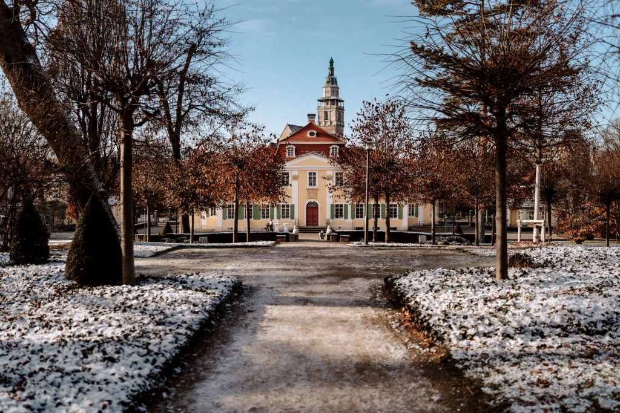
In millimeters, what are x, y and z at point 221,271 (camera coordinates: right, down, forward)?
(-2345, 1741, 12695)

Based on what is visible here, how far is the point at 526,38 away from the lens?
8.63 meters

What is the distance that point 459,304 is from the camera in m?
7.78

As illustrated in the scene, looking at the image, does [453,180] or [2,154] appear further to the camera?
[453,180]

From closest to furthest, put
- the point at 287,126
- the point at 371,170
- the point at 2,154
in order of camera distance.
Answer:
the point at 2,154, the point at 371,170, the point at 287,126

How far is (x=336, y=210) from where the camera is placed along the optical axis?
43.1 metres

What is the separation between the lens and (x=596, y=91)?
10.4m

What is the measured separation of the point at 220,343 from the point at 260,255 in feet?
31.9

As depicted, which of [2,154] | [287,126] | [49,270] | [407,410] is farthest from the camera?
[287,126]

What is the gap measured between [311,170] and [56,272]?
108 feet

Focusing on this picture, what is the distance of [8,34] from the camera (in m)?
14.8

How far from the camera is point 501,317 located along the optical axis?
6.95 m

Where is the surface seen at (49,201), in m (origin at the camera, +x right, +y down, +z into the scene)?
(-19.56, -0.41, 35.88)

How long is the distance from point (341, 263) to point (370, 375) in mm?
8813

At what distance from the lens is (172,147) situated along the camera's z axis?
88.4 feet

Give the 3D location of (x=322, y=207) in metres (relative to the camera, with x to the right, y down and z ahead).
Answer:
(1.12, 0.05, 43.03)

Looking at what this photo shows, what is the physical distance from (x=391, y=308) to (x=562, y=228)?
25925 millimetres

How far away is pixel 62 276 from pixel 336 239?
2024cm

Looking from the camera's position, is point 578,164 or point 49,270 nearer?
point 49,270

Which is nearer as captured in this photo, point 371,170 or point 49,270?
point 49,270

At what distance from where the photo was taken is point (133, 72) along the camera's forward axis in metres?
8.84

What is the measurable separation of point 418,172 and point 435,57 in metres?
20.1

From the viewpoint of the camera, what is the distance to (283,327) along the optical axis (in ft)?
25.2
